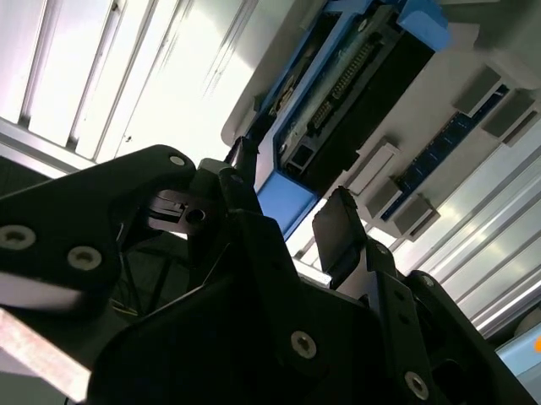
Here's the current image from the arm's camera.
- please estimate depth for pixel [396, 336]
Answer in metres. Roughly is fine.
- 0.08 m
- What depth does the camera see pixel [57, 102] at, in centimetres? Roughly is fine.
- 27 cm
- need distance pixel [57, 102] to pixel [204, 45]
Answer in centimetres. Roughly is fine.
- 13 cm
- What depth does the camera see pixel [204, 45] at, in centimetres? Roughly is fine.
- 25 cm
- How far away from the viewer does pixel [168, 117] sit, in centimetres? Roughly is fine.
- 28 cm
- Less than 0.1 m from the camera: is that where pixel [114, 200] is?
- yes
